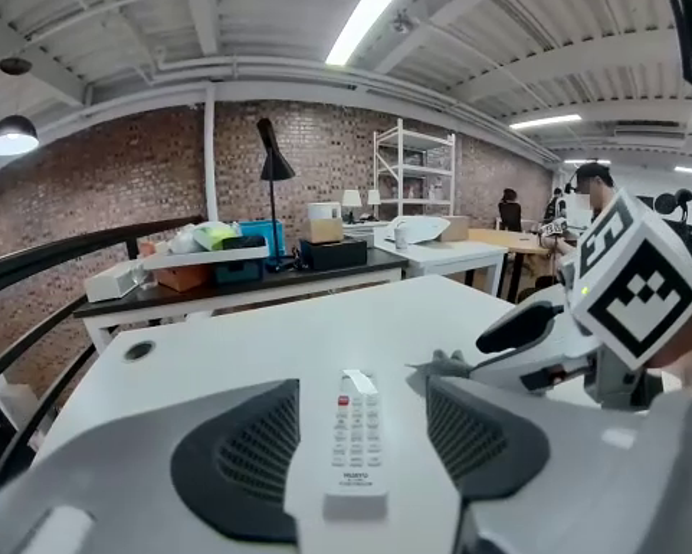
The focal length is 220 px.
The distance between the camera and the cluttered desk at (x=252, y=255) comes out to 0.60 m.
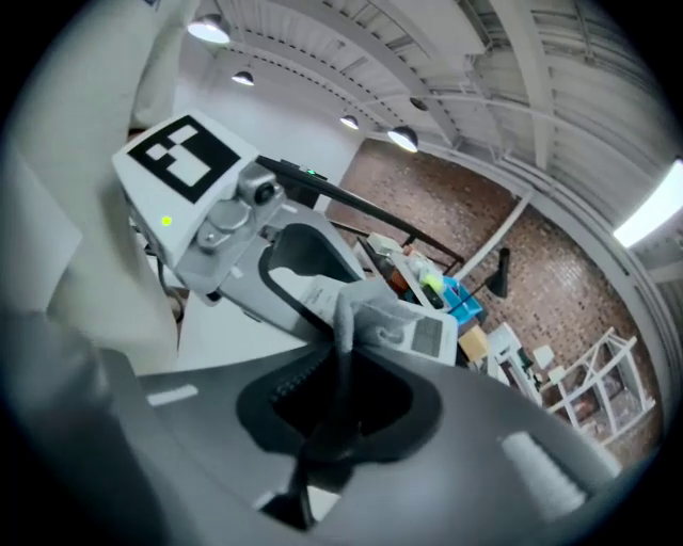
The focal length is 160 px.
The distance between the camera and point (x=476, y=266) comes out to 2.09 m.
